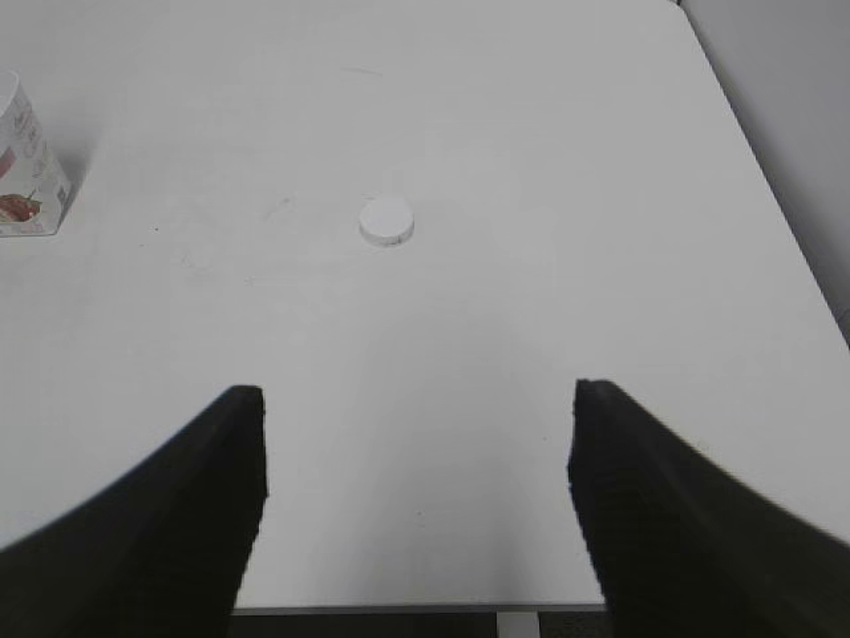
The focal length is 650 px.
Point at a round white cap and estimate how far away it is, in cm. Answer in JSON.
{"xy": [388, 215], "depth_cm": 47.3}
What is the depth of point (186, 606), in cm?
8.4
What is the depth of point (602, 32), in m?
0.645
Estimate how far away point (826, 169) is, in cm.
49.2
